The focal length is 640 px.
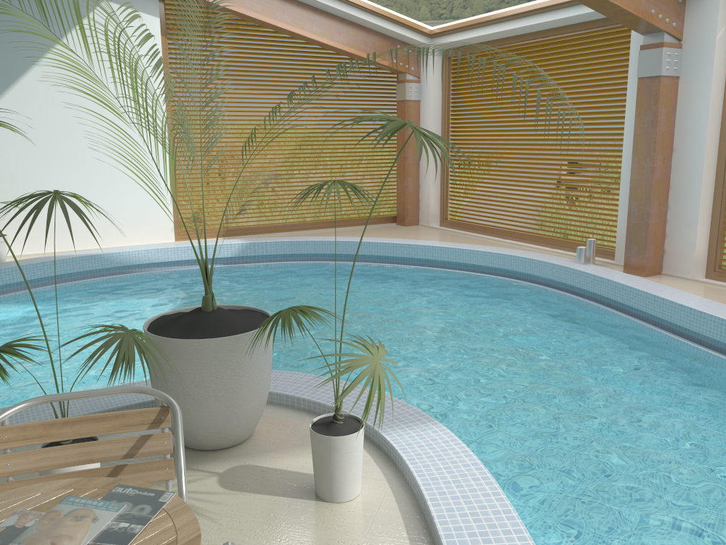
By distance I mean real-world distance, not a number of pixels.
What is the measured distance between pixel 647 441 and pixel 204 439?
8.70ft

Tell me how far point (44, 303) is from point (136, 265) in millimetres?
1776

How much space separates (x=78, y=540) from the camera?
4.63ft

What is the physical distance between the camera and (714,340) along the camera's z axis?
5.63 m

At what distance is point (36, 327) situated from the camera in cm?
647

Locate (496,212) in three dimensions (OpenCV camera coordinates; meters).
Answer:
(3.38, -1.53, 16.29)

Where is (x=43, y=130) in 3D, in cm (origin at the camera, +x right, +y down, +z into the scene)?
(-435, -193, 878)

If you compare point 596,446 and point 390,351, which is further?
point 390,351

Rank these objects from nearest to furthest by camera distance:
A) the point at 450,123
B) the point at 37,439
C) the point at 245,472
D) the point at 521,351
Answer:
the point at 37,439, the point at 245,472, the point at 521,351, the point at 450,123

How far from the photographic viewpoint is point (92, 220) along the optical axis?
30.5 feet

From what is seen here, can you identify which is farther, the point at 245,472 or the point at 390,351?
the point at 390,351

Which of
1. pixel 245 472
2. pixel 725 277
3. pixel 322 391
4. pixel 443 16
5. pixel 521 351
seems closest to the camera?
pixel 245 472

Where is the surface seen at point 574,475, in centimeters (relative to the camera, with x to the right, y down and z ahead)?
(117, 112, 357)

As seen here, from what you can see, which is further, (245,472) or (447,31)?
(447,31)

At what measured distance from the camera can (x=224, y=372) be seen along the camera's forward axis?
3.14 metres

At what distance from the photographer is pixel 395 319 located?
6646 millimetres

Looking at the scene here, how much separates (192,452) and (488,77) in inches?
339

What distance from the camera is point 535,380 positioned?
4.96 metres

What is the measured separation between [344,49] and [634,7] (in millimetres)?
5028

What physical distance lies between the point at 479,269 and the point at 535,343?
309 cm

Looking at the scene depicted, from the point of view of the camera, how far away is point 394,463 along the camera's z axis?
10.5 feet

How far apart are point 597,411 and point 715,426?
72cm

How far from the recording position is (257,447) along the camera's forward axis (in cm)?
337
